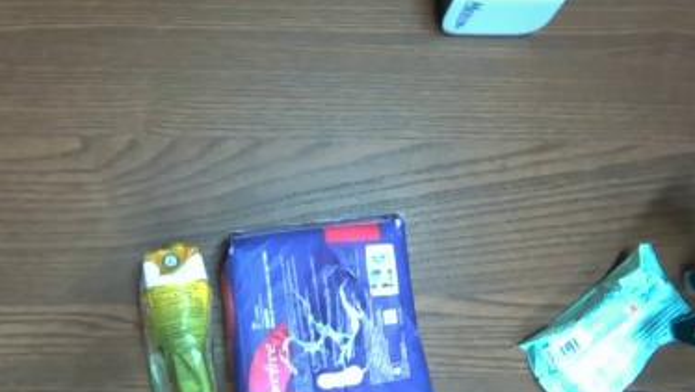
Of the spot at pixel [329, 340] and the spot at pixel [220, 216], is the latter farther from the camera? Yes
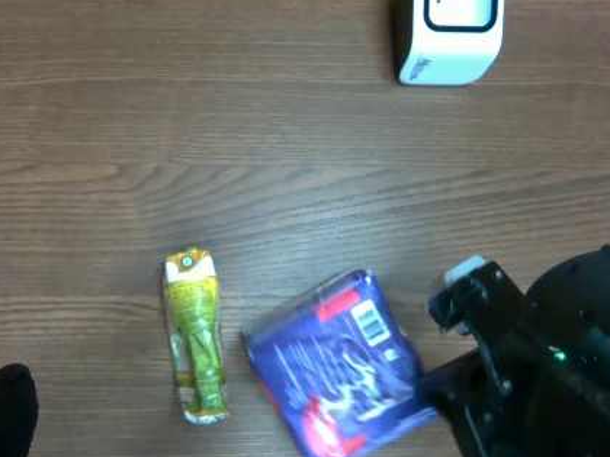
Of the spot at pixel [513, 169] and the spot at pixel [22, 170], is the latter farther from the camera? No
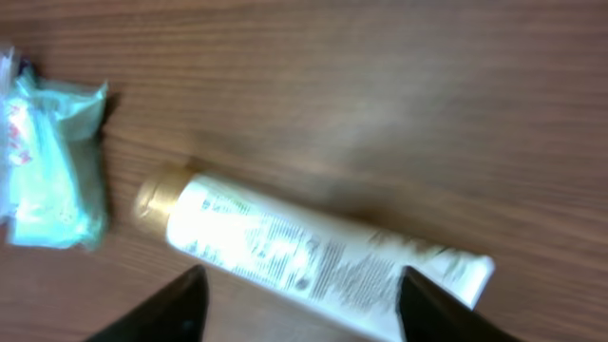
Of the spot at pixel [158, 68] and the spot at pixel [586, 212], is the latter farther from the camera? No
